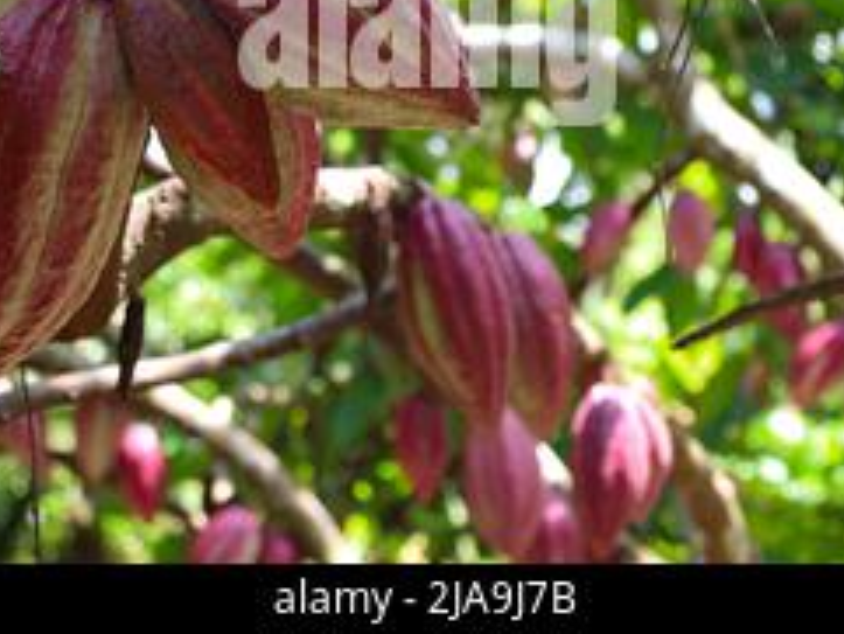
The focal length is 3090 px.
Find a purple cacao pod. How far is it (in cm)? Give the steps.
Pixel: (502, 485)
Endpoints: (499, 415), (513, 558)
Apparent size = sqrt((513 - 499)^2 + (558 - 415)^2) = 144 px
True size ≈ 11.0 cm
Depth = focal length * true size / apparent size = 3090 * 11.0 / 144 = 236.0 cm
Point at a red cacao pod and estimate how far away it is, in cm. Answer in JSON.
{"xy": [26, 190], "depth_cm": 137.0}
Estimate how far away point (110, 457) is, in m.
2.639
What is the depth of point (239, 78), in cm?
139.4
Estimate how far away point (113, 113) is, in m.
1.393
